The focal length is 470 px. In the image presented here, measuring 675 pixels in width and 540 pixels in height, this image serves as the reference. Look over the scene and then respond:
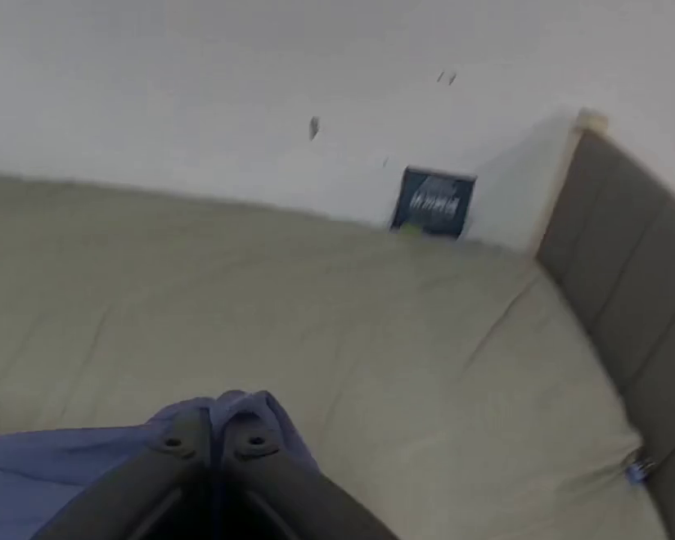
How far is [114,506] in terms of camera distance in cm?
6.8

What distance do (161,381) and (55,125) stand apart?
2.577 feet

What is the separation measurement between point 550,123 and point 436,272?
0.461 m

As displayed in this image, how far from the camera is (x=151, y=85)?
0.920m

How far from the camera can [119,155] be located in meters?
1.013

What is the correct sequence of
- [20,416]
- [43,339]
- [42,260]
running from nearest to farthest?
1. [20,416]
2. [43,339]
3. [42,260]

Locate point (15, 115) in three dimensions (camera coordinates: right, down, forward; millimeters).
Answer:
(-804, -388, 932)

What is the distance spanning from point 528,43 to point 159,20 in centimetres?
80.3

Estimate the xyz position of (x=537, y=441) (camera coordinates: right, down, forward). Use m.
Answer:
(0.280, 0.232, 0.584)

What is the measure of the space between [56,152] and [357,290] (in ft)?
2.730

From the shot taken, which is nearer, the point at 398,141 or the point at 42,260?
the point at 42,260

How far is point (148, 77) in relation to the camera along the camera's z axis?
91.0cm

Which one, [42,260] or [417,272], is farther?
[417,272]

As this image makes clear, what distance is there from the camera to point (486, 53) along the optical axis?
0.908 meters

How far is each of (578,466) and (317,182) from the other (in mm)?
792

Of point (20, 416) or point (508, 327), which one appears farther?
point (508, 327)

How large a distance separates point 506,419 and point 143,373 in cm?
50.0

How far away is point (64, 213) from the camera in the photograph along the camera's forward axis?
83.5 centimetres

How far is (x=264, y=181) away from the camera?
106.3 centimetres

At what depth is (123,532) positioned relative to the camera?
0.204 ft

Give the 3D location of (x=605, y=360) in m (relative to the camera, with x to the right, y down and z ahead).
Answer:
(0.467, 0.160, 0.727)

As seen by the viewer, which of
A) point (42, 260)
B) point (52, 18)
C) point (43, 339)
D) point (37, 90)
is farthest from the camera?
point (37, 90)

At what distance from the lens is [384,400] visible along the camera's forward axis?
24.58 inches
